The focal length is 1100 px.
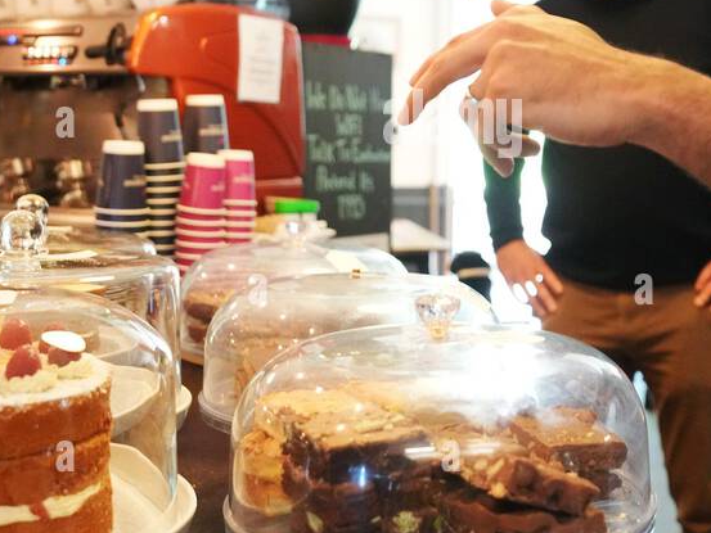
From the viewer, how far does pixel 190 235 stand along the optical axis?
2.53 m

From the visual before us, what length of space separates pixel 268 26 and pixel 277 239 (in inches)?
35.1

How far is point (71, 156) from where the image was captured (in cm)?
321

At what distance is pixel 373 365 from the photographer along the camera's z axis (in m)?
1.24

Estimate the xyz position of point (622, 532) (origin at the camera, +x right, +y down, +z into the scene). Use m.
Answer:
(0.26, 0.25, 1.05)

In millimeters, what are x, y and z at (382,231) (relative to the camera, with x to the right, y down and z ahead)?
(92, -116, 3637)

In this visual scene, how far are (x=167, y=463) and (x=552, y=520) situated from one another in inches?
18.4

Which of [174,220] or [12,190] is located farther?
[12,190]

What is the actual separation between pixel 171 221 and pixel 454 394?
1588 millimetres

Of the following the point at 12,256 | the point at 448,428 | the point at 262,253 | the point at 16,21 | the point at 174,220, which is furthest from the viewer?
the point at 16,21

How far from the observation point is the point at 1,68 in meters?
3.11

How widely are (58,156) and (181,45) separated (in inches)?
26.1

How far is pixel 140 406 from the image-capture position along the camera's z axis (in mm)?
1256

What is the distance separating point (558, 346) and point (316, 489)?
362mm

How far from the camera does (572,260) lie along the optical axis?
2.94 meters

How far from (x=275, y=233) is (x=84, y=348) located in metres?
1.19

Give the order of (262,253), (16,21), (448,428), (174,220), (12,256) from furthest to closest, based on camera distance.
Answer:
(16,21) > (174,220) > (262,253) > (12,256) > (448,428)

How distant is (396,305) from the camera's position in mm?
1672

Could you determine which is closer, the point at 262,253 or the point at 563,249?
the point at 262,253

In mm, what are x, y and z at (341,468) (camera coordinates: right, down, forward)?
(-11, 187, 1042)

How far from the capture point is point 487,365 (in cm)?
119

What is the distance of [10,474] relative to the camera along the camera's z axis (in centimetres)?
105

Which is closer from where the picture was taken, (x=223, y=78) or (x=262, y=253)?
(x=262, y=253)
